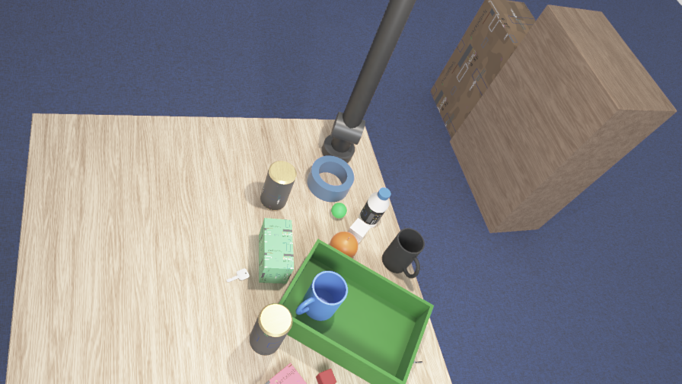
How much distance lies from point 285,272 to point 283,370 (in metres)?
0.201

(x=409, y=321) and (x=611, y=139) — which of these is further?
(x=611, y=139)

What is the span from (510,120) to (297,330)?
1.695 meters

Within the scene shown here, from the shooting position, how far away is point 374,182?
139.1 centimetres

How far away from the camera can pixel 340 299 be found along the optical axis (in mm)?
1102

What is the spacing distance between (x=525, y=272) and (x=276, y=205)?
1.652m

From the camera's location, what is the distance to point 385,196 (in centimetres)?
121.1

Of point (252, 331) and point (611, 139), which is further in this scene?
point (611, 139)

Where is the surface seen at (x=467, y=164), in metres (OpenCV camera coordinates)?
(0.666, -0.146, 2.670)

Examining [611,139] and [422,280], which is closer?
[611,139]

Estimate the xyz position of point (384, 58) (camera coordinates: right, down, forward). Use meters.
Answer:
(0.099, -0.303, 1.152)

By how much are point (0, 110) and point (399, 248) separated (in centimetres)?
187.0

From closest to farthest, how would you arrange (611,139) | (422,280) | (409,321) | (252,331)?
1. (252,331)
2. (409,321)
3. (611,139)
4. (422,280)

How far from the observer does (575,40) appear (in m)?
2.013

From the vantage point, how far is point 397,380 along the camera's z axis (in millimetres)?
1014

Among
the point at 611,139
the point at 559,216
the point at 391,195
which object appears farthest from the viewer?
the point at 559,216

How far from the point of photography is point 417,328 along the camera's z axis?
1136 millimetres

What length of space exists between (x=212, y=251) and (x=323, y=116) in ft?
5.291

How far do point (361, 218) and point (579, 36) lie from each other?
136.1cm

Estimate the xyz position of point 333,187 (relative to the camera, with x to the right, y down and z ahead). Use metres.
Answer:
(-0.020, -0.011, 1.276)

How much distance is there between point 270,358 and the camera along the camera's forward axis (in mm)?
1039

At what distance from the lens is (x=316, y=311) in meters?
1.081

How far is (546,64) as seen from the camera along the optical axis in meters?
2.136
